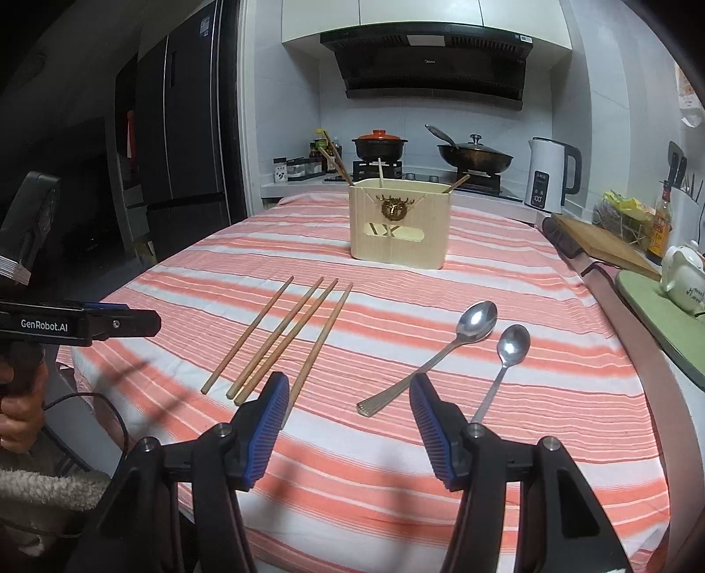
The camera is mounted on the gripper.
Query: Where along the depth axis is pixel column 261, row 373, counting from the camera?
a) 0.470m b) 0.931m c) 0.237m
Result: c) 0.237m
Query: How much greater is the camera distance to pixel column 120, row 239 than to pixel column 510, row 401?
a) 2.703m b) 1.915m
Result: a) 2.703m
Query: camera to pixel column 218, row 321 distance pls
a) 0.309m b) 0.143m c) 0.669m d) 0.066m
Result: a) 0.309m
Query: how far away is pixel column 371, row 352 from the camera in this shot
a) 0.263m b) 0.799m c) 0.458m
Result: a) 0.263m
